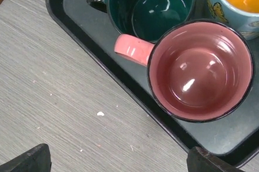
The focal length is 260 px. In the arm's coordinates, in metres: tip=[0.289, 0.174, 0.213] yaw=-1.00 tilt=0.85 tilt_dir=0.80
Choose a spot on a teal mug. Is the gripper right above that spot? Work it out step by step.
Teal mug: at (151, 6)
Going straight down, the gripper lands at: (157, 124)
Gap right in the image: about -0.008 m
Gap up in the image: about 0.152 m
Image right, in the arm's axes = (cos(yaw), sin(yaw)) = (cos(-1.00), sin(-1.00)) = (0.540, -0.841)
Image up, in the arm's axes = (-sin(yaw), cos(yaw)) = (0.841, 0.540)
Move = gap right * image right + gap up * image up = -0.008 * (0.540, -0.841) + 0.152 * (0.841, 0.540) = (0.124, 0.089) m
Target = tip + move = (0.289, 0.174) + (0.124, 0.089) = (0.413, 0.263) m
Length of the move = sqrt(0.124^2 + 0.089^2) = 0.153 m
Lined up (within 0.02 m)? 0.153 >= 0.02, so no
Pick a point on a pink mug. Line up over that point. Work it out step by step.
Pink mug: at (201, 70)
Going straight down, the gripper lands at: (157, 124)
Gap right in the image: about 0.050 m
Gap up in the image: about 0.058 m
Image right, in the arm's axes = (cos(yaw), sin(yaw)) = (cos(-1.00), sin(-1.00)) = (0.540, -0.841)
Image up, in the arm's axes = (-sin(yaw), cos(yaw)) = (0.841, 0.540)
Move = gap right * image right + gap up * image up = 0.050 * (0.540, -0.841) + 0.058 * (0.841, 0.540) = (0.076, -0.011) m
Target = tip + move = (0.289, 0.174) + (0.076, -0.011) = (0.365, 0.163) m
Length of the move = sqrt(0.076^2 + (-0.011)^2) = 0.077 m
Lined up already (within 0.02 m)? 0.077 >= 0.02, so no
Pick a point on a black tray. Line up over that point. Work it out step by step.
Black tray: at (253, 135)
Going straight down, the gripper lands at: (157, 124)
Gap right in the image: about 0.118 m
Gap up in the image: about -0.010 m
Image right, in the arm's axes = (cos(yaw), sin(yaw)) = (cos(-1.00), sin(-1.00)) = (0.540, -0.841)
Image up, in the arm's axes = (-sin(yaw), cos(yaw)) = (0.841, 0.540)
Move = gap right * image right + gap up * image up = 0.118 * (0.540, -0.841) + (-0.010) * (0.841, 0.540) = (0.055, -0.105) m
Target = tip + move = (0.289, 0.174) + (0.055, -0.105) = (0.344, 0.069) m
Length of the move = sqrt(0.055^2 + (-0.105)^2) = 0.119 m
Lined up already (within 0.02 m)? 0.119 >= 0.02, so no
